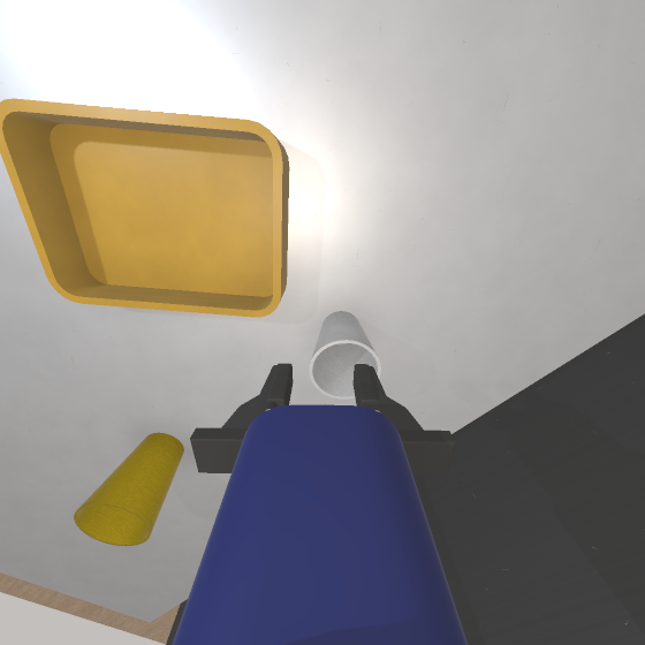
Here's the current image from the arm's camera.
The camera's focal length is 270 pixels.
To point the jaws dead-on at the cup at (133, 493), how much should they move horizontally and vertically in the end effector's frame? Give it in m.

left 0.224 / down 0.228

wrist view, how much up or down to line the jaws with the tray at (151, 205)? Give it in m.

up 0.082

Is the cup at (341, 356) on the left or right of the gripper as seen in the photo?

right

